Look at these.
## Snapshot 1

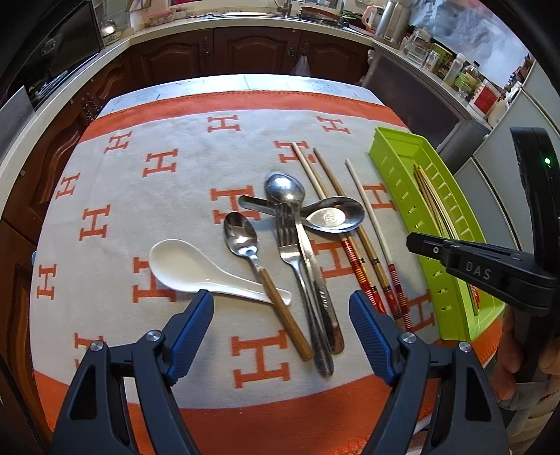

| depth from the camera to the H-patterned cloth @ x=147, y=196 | 0.21 m |
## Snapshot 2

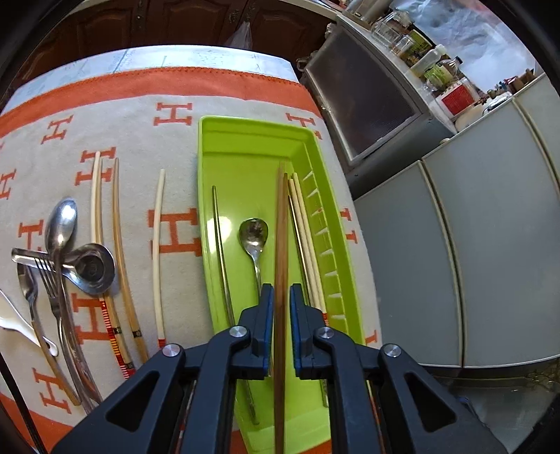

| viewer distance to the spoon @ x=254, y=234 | 0.18 m |
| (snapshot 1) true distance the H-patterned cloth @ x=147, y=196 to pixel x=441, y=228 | 0.39 m |
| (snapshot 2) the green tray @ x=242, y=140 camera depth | 0.20 m |
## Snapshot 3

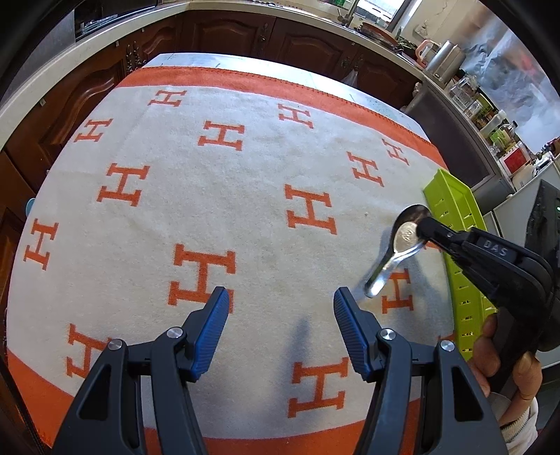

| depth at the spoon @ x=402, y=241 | 0.17 m |
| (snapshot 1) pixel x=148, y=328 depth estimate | 0.15 m |
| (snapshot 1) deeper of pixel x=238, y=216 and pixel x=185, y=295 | Pixel x=238, y=216 |
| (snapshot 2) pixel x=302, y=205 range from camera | 0.22 m |
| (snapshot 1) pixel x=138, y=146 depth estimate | 0.24 m |
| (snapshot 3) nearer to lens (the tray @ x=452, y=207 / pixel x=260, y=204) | Pixel x=260, y=204 |
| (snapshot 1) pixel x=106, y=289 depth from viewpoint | 0.16 m |
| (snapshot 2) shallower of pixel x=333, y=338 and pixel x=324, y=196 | Pixel x=333, y=338 |
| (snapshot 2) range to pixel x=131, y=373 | 0.12 m |
